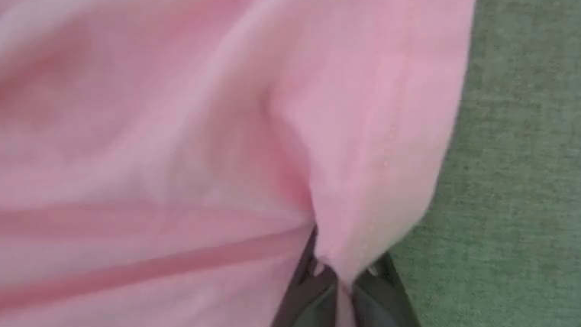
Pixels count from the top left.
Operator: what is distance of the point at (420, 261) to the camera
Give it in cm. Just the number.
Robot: 9.5
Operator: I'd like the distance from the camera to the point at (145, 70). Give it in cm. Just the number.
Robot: 9.6
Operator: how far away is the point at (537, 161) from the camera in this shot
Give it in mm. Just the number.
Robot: 89
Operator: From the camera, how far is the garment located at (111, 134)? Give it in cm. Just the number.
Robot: 9.6
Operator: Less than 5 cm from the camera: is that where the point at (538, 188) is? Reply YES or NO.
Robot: NO
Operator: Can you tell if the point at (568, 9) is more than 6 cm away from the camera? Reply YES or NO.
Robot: YES
